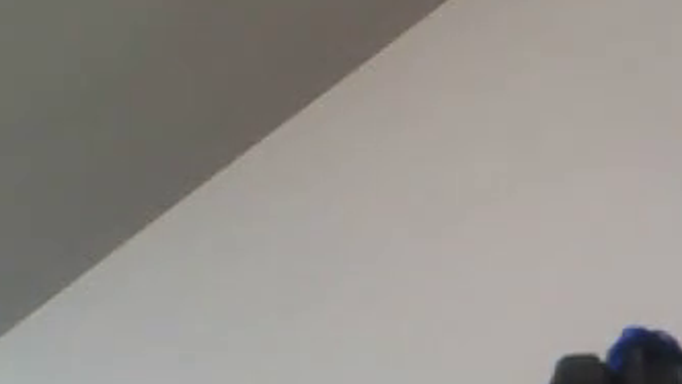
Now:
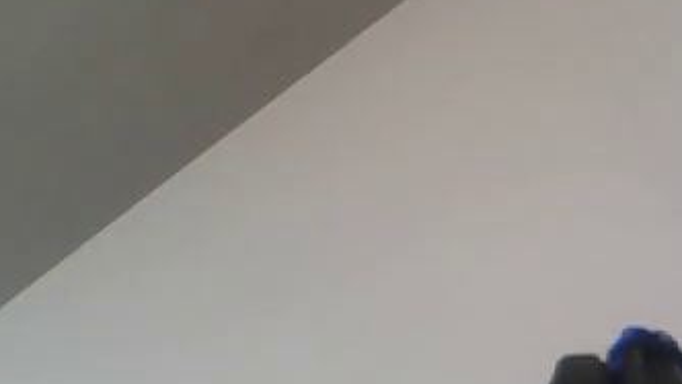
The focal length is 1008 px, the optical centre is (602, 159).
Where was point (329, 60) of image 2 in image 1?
[362, 66]
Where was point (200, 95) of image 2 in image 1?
[234, 100]
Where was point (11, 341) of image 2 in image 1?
[49, 341]
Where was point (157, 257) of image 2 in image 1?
[192, 259]
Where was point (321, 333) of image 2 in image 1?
[353, 336]
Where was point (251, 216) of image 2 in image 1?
[285, 220]
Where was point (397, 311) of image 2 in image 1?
[429, 314]
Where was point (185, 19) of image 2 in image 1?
[221, 25]
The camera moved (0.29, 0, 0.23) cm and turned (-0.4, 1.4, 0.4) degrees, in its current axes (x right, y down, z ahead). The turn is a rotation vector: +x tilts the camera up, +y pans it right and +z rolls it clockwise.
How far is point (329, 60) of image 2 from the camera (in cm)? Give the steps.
In image 1: (362, 66)
Lens distortion: small
With the camera's turn undone = (362, 66) rotated by (0.4, -1.4, -0.4) degrees = (335, 60)
Parallax in x = 335 - 329 = 6 px, too small to triangulate
Depth by eye ≈ 63.6 cm
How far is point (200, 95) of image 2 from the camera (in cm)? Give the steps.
In image 1: (234, 100)
Lens distortion: small
With the camera's turn undone = (234, 100) rotated by (0.4, -1.4, -0.4) degrees = (205, 95)
Parallax in x = 205 - 200 = 5 px, too small to triangulate
Depth by eye ≈ 72.6 cm
